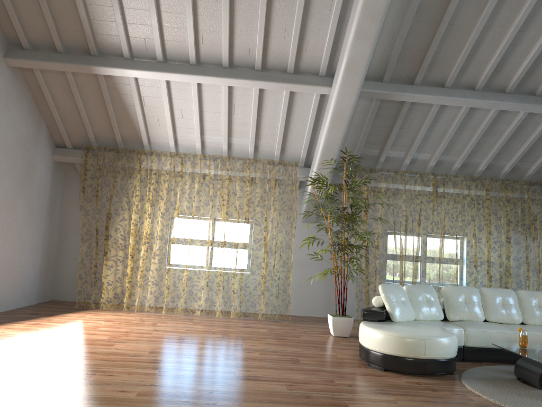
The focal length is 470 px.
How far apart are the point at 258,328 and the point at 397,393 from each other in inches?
121

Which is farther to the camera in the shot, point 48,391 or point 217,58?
point 217,58

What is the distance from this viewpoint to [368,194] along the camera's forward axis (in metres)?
13.3

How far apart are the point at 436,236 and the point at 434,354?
29.0 ft

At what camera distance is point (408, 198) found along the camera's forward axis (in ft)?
41.8

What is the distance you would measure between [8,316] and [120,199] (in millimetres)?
10529

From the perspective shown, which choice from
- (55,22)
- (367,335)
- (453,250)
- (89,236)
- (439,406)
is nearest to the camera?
(439,406)

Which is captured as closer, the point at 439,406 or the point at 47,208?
the point at 439,406

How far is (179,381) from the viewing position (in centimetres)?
360

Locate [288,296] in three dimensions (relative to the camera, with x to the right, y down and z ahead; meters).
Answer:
(0.50, 2.64, 13.33)

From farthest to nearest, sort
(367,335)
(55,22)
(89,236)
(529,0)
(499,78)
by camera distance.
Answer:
(89,236)
(499,78)
(55,22)
(529,0)
(367,335)

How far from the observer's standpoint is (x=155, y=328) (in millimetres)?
5902

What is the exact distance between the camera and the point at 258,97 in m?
6.61

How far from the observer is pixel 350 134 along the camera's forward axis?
7289mm

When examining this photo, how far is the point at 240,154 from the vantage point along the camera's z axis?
7.81 meters

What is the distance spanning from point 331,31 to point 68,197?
5412 mm

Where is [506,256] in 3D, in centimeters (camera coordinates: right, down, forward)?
(780, 175, 1557)

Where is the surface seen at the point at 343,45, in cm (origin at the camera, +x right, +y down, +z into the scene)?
(84, -183, 545)

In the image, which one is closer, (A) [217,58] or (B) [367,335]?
(B) [367,335]

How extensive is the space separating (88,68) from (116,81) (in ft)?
1.85

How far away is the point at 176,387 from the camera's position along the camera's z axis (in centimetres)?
344

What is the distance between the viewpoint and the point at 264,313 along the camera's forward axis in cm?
1344

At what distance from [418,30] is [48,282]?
6855mm
